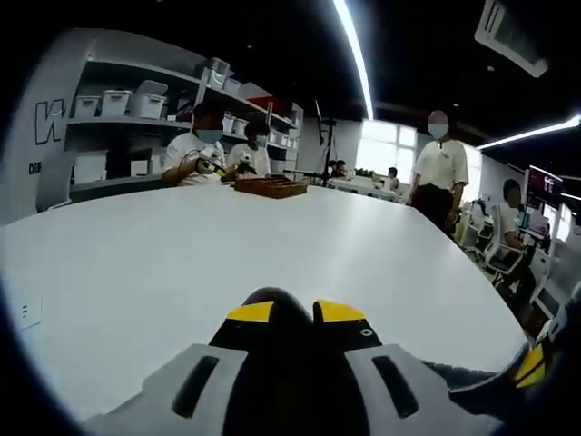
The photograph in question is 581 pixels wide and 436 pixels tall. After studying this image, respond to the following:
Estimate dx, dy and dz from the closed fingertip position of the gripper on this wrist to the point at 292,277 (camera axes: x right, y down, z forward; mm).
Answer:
(1, 32, 131)

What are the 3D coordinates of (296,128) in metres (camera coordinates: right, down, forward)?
(0.056, -2.057, 4.136)

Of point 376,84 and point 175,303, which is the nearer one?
point 175,303

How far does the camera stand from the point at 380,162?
480.1 cm

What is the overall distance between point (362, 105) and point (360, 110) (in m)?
0.29

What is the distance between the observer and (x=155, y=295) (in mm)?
161

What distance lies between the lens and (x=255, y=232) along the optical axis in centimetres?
39.8

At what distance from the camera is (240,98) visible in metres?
2.31

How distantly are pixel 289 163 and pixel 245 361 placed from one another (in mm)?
4522

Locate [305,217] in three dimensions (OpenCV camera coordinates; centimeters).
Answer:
(3.4, 0.1, 57.1)

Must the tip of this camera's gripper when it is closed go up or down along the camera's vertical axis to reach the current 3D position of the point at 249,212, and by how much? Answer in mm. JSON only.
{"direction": "up", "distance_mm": 65}

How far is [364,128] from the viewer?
15.811 ft

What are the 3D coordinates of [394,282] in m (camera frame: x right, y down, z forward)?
(0.161, 0.104, 0.265)

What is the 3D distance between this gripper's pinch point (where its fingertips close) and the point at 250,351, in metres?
0.07

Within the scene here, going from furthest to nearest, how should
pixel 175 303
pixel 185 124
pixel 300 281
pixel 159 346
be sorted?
pixel 185 124, pixel 300 281, pixel 175 303, pixel 159 346

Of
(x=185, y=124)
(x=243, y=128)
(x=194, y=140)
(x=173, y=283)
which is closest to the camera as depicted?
(x=173, y=283)

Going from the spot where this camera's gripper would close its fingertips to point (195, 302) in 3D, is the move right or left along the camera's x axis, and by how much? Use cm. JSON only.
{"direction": "left", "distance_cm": 10.4}

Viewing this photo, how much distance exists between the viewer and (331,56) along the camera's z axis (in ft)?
7.53

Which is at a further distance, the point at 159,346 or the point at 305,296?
the point at 305,296

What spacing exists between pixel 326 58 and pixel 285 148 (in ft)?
6.59

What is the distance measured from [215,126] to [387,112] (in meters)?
4.89

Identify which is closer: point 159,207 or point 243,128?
point 159,207

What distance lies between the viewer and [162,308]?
0.15 metres

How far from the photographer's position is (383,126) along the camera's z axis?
458.5cm

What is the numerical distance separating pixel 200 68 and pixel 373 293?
2.98 m

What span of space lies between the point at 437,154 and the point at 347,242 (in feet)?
4.33

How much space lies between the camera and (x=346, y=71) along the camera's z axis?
8.858ft
